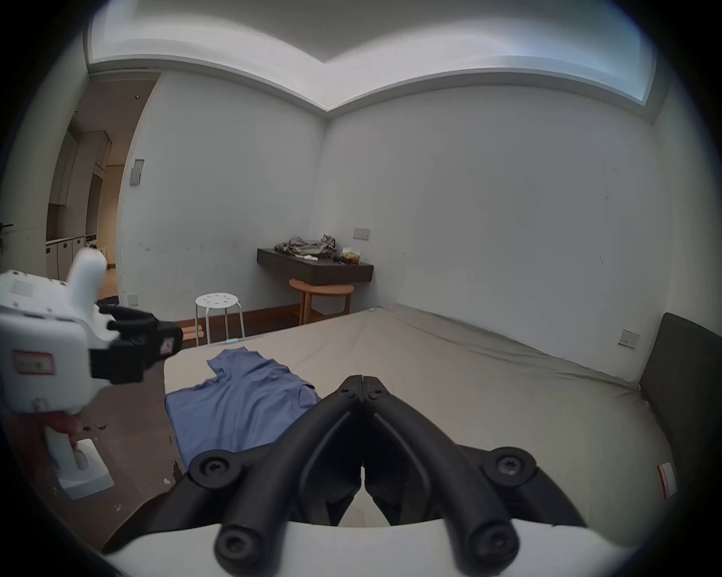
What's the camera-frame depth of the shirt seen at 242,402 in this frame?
438 millimeters
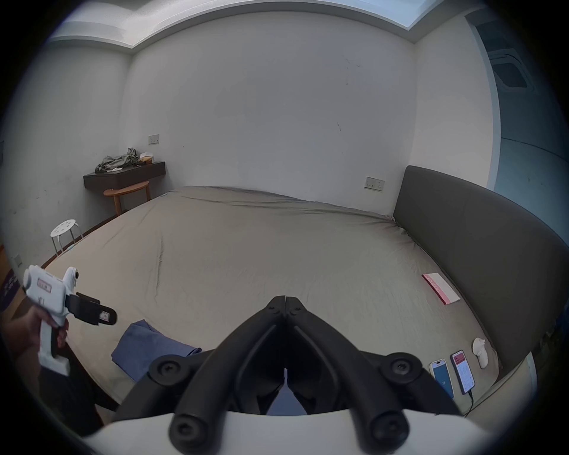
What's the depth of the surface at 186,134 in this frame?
1249 millimeters
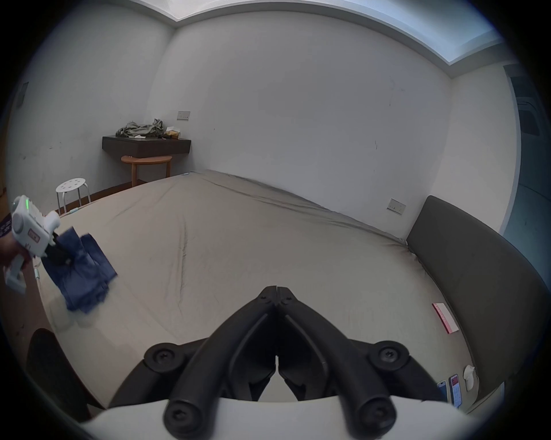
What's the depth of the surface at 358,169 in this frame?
1153 millimeters
